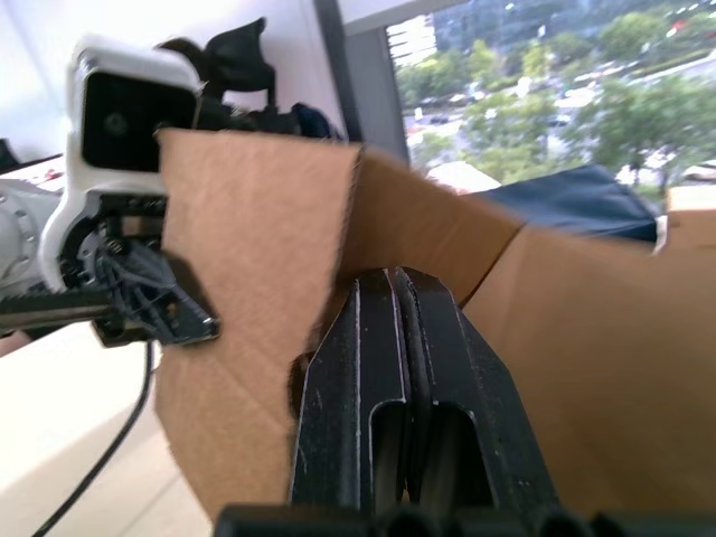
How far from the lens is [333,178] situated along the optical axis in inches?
3.27

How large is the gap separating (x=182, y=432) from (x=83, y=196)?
97mm

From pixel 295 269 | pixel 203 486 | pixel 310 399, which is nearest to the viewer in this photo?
pixel 310 399

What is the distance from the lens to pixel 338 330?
72 mm

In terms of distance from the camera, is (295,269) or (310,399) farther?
(295,269)

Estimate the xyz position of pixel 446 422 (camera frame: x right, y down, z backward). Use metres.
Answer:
(0.012, 0.021, -0.060)

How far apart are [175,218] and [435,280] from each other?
9.7 centimetres

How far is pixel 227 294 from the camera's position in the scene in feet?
0.386

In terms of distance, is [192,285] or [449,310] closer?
[449,310]

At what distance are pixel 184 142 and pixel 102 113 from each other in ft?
0.146

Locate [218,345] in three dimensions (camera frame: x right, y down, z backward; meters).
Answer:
(-0.040, 0.021, -0.122)

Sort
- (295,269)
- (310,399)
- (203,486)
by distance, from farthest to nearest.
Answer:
(203,486) > (295,269) > (310,399)

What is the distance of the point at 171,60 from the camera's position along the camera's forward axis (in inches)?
6.74

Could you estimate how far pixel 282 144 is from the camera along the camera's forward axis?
0.095m

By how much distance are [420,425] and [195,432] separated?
0.322 ft

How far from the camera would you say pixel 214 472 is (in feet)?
0.408

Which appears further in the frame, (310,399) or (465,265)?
(465,265)

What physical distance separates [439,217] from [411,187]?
15mm

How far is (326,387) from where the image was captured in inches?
2.49

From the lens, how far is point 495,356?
6.8cm

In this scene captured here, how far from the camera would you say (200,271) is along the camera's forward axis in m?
0.127

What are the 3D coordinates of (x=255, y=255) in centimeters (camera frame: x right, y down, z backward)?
(-2.6, -0.3, -10.6)

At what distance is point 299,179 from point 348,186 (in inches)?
0.60
